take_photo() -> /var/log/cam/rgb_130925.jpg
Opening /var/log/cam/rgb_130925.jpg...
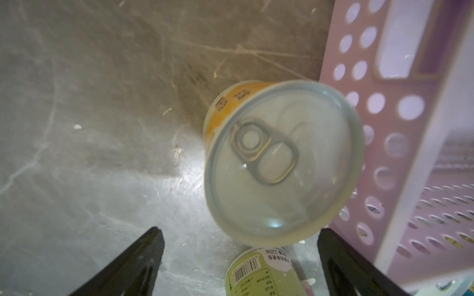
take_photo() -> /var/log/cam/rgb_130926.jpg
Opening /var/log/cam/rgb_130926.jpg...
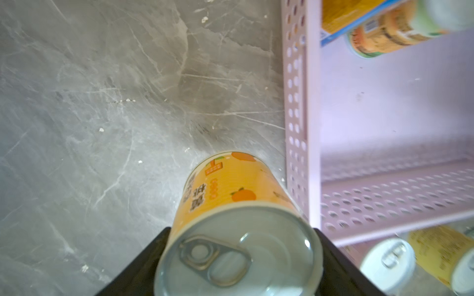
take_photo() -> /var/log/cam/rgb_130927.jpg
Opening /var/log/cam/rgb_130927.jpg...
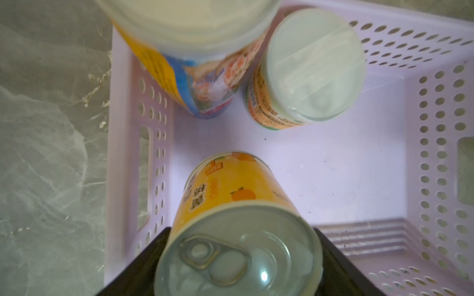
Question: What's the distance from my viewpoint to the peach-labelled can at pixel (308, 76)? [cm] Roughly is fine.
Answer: 11 centimetres

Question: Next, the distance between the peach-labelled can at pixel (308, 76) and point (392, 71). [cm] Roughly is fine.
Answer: 20 centimetres

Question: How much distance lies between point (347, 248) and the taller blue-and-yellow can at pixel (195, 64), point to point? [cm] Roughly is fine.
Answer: 27 centimetres

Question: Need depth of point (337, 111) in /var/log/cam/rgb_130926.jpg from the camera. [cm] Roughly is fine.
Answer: 22 centimetres

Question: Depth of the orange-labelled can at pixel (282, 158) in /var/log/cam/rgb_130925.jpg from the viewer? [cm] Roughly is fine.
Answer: 7 centimetres

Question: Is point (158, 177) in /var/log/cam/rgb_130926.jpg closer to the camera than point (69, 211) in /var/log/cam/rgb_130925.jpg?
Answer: No

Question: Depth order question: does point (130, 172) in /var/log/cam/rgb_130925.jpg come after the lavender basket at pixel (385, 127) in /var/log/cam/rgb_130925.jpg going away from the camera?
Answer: Yes

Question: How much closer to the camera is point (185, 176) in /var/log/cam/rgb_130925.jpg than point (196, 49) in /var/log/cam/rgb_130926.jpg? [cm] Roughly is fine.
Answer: 5 centimetres

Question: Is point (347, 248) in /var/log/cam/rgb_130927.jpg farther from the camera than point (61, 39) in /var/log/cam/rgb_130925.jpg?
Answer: Yes

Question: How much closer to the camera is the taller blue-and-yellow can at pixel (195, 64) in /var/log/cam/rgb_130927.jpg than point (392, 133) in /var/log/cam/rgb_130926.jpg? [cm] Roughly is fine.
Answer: 17 centimetres

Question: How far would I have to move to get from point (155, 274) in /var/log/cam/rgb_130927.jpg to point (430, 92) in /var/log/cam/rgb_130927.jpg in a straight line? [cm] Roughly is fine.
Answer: 33 centimetres

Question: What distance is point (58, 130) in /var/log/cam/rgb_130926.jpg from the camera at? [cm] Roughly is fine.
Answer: 17 centimetres

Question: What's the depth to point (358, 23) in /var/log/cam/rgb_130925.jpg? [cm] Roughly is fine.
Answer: 9 centimetres

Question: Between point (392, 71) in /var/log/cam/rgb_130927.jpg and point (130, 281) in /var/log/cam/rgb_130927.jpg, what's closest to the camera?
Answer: Point (130, 281) in /var/log/cam/rgb_130927.jpg

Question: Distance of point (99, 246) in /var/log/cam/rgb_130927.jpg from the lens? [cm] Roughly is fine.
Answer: 17 centimetres

